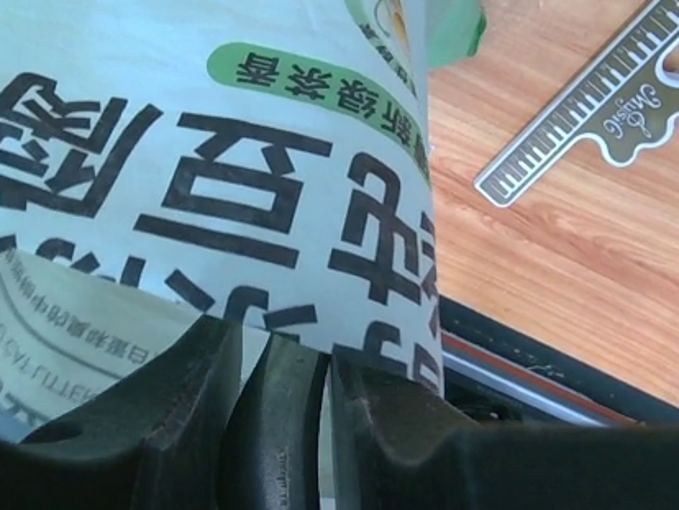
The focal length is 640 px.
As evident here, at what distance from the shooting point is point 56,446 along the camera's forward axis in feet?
0.21

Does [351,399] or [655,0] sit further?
[655,0]

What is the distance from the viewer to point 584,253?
348mm

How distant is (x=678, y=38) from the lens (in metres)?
0.27

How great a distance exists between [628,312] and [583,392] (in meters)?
0.09

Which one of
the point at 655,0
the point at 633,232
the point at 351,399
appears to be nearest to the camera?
the point at 351,399

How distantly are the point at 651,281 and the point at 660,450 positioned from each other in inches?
13.95

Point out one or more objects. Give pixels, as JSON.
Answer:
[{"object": "printed bag", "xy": [122, 123]}]

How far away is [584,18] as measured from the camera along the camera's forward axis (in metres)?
0.28

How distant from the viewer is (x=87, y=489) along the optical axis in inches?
1.88

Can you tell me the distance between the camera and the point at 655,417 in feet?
1.43

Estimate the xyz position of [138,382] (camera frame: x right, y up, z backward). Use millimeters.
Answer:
(-29, -19, -93)

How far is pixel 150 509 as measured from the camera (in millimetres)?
65

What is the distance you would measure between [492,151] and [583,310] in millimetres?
117

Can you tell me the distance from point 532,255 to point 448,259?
45 mm

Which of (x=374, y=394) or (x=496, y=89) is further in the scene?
(x=496, y=89)

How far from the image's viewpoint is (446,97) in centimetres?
30.4

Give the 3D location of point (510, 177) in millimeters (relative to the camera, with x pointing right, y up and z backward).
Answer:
(84, 38, -316)
